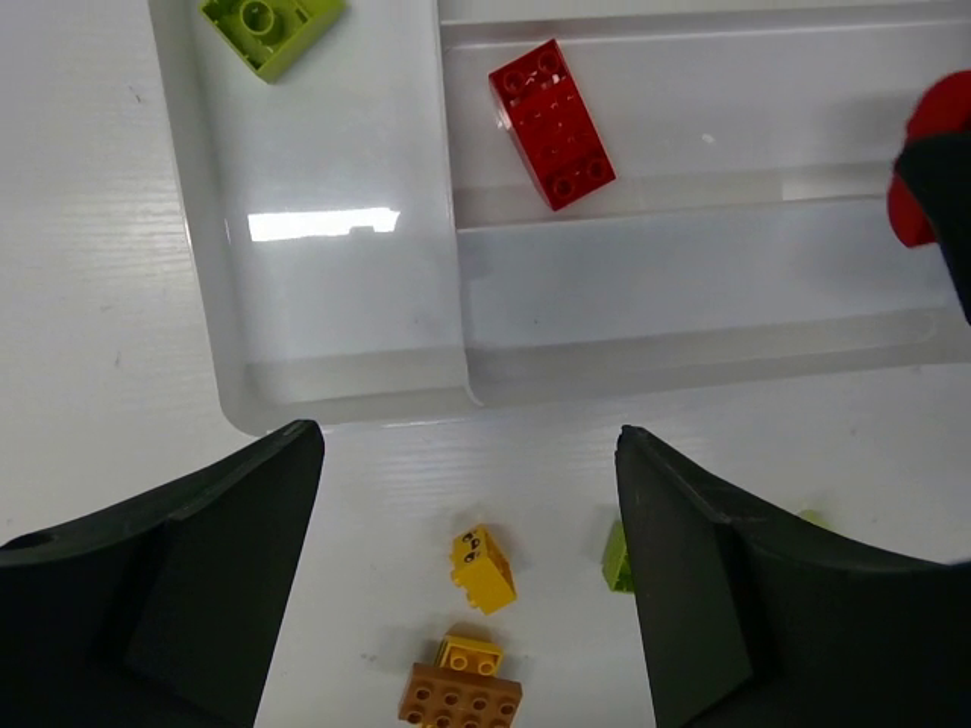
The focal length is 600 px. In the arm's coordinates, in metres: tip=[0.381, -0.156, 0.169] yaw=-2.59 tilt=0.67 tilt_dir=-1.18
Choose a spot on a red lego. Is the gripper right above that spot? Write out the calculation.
Red lego: pixel (548, 120)
Spot straight below the gripper: (437, 336)
Gap right in the image: about 0.048 m
Gap up in the image: about 0.096 m
Image right, in the arm's axes = (cos(yaw), sin(yaw)) = (cos(-2.59), sin(-2.59)) = (-0.852, -0.524)
Image up, in the arm's axes = (-sin(yaw), cos(yaw)) = (0.524, -0.852)
Move = gap right * image right + gap up * image up = 0.048 * (-0.852, -0.524) + 0.096 * (0.524, -0.852) = (0.009, -0.107) m
New position = tip + move = (0.381, -0.156) + (0.009, -0.107) = (0.390, -0.263) m
Length of the move = sqrt(0.009^2 + (-0.107)^2) = 0.107 m
Lined up (within 0.02 m)? 0.107 >= 0.02, so no
